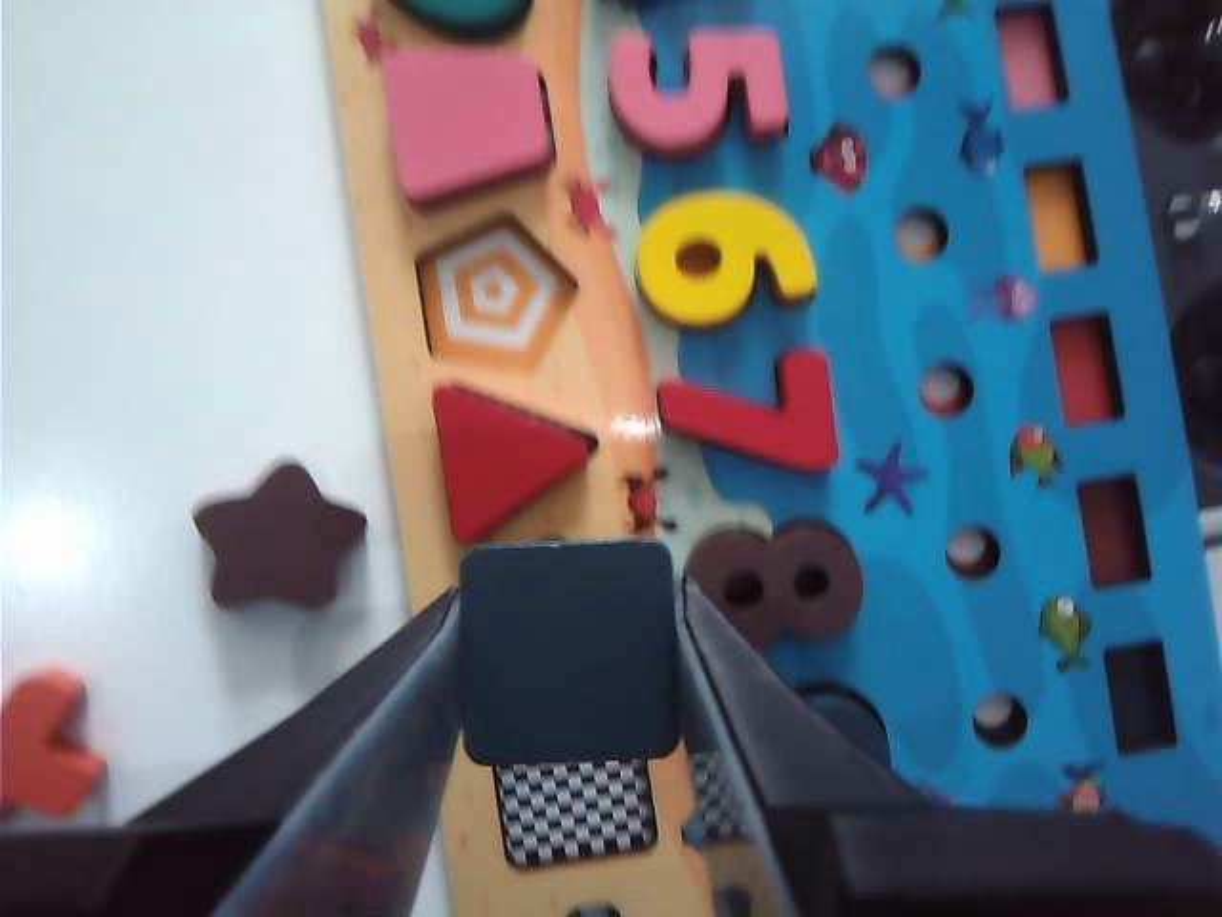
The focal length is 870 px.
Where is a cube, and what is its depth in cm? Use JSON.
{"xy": [569, 648], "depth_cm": 12.0}
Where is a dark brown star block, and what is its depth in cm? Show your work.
Position in the image: (277, 532)
Edge pixels: (279, 465), (279, 600)
Size in pixels = 600 - 465 = 135 px
Actual size: about 2.7 cm
Distance from the camera = focal length * actual size / size in pixels = 870 * 2.7 / 135 = 17.4 cm
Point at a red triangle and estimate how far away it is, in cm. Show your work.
Position in the image: (499, 459)
Edge pixels: (441, 466), (596, 444)
Size in pixels = sqrt((596 - 441)^2 + (466 - 444)^2) = 157 px
Actual size: about 3.2 cm
Distance from the camera = focal length * actual size / size in pixels = 870 * 3.2 / 157 = 17.7 cm
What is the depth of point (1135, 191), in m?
0.193
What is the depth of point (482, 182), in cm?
18.0
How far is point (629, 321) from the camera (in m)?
0.185
